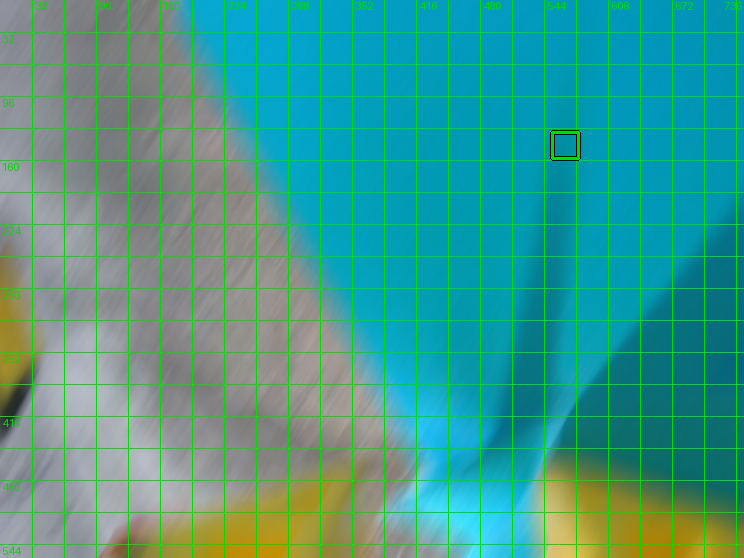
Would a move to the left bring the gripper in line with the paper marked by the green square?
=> no
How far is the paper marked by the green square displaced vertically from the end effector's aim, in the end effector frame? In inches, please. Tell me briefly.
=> Around 2.2in up, I think.
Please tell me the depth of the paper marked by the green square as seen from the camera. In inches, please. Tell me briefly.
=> It's roughly 2.7in from the lens.
